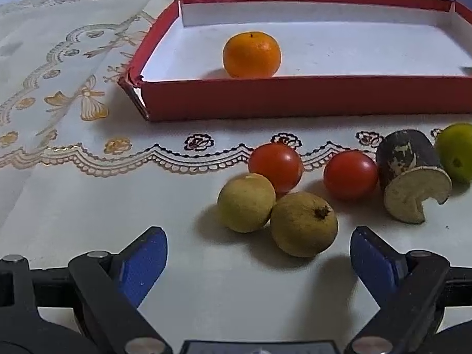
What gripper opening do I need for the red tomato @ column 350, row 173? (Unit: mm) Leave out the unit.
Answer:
27
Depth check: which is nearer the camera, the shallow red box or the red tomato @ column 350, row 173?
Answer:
red tomato
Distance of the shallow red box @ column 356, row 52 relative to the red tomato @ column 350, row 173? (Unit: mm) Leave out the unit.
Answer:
194
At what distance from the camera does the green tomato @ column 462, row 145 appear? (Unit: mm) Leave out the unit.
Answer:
194
